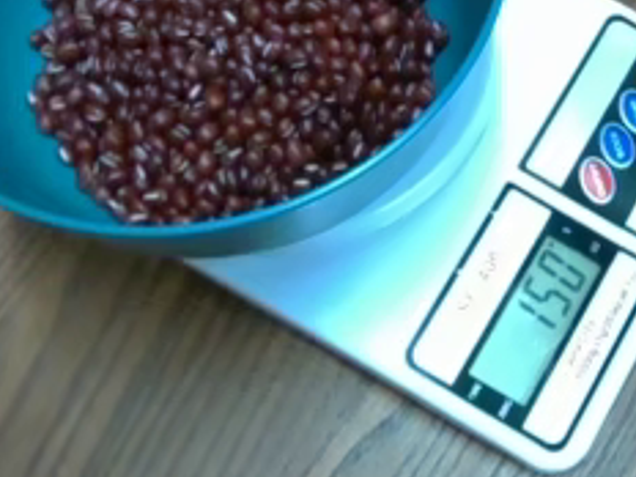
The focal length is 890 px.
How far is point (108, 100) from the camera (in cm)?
26.5
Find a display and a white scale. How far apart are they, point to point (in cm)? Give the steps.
Display: pixel (530, 333), depth ~ 27.5 cm
White scale: pixel (486, 289), depth ~ 27.7 cm
Offset across the image ~ 1.9 cm
Depth offset = 27.7 - 27.5 = 0.2 cm
Straight-line distance = sqrt(offset across the image**2 + depth offset**2) = sqrt(1.9**2 + 0.2**2) = 1.9 cm
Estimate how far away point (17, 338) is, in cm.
29.6
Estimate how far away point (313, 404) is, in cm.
28.7
